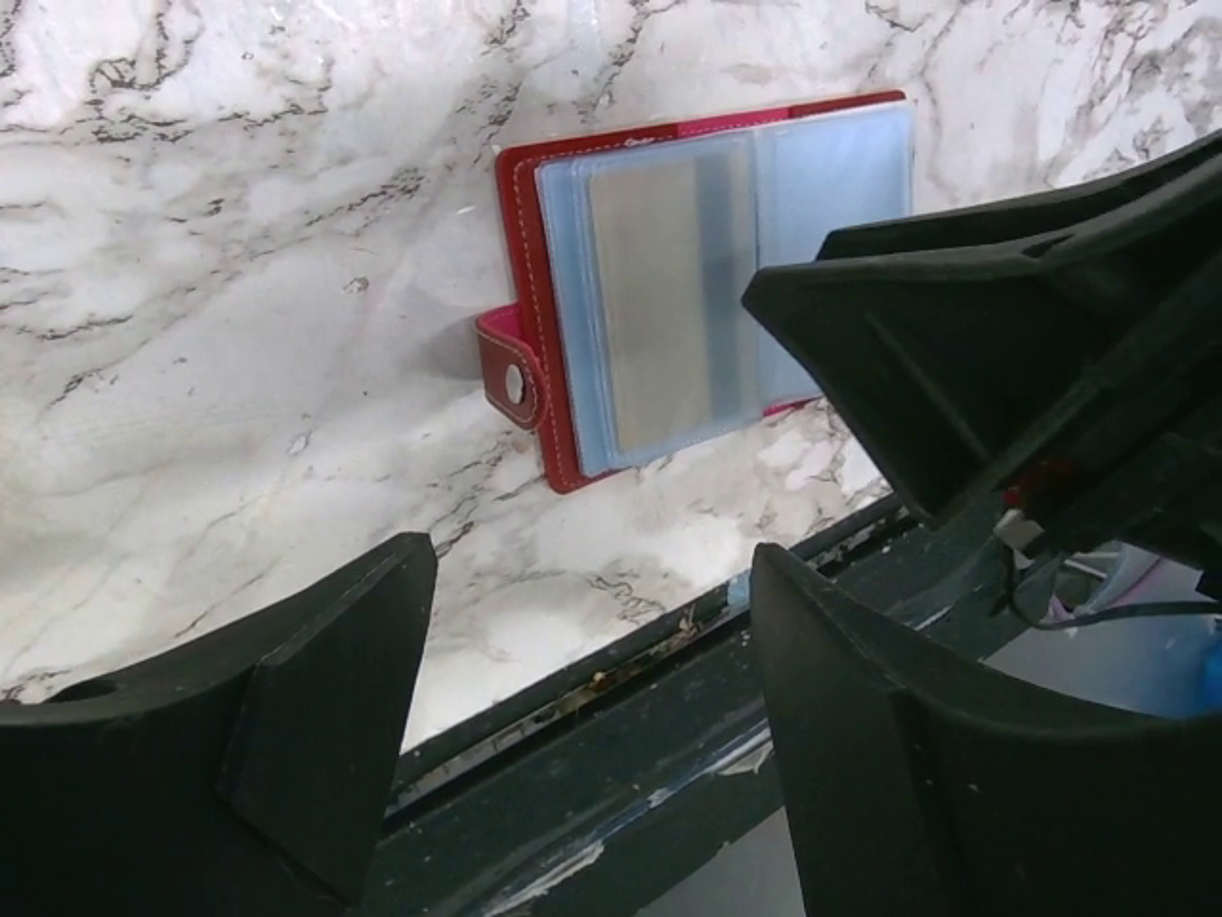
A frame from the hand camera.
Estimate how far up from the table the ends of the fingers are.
8.5 cm.
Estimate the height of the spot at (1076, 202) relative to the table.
10.0 cm.
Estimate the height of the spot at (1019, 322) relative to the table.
11.2 cm.
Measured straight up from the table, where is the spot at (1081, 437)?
12.3 cm.
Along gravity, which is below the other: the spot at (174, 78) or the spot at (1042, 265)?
The spot at (174, 78).
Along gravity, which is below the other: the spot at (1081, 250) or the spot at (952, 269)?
The spot at (952, 269).
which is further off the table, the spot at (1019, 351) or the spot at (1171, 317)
The spot at (1171, 317).
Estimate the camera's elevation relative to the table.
19.9 cm.
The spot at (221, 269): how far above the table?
0.0 cm.
